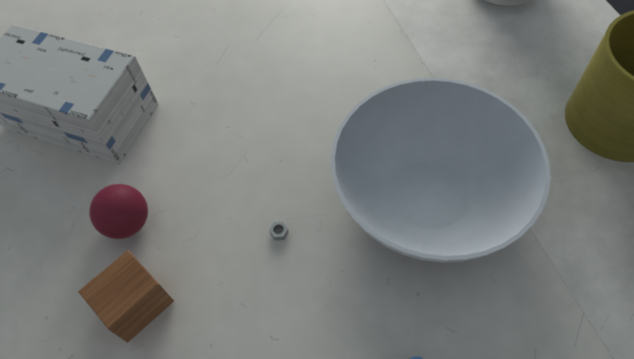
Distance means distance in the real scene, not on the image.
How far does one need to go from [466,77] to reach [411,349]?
10.02 inches

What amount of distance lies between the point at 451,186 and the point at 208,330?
0.217 m

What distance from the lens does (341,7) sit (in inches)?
21.51

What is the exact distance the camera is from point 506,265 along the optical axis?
39.5 centimetres

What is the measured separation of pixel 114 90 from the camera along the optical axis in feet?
1.395

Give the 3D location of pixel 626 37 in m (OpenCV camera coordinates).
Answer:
(0.248, -0.113, 0.425)

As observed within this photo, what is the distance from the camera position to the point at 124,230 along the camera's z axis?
39.8cm

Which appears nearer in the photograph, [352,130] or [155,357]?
[155,357]

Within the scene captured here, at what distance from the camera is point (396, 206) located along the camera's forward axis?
16.56 inches

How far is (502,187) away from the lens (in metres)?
0.410

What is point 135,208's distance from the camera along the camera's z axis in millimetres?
400

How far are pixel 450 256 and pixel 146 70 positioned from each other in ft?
1.125

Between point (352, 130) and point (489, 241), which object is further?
point (352, 130)

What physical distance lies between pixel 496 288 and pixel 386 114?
0.518 ft

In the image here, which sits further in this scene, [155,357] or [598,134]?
[598,134]

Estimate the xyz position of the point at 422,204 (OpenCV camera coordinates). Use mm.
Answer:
(84, 20, 420)

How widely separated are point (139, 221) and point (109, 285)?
0.058m

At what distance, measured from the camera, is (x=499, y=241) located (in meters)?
0.364

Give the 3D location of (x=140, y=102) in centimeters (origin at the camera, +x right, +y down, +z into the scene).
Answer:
(-15.4, -6.7, 46.3)

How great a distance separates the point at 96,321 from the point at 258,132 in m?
0.200

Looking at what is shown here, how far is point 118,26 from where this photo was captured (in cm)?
55.0
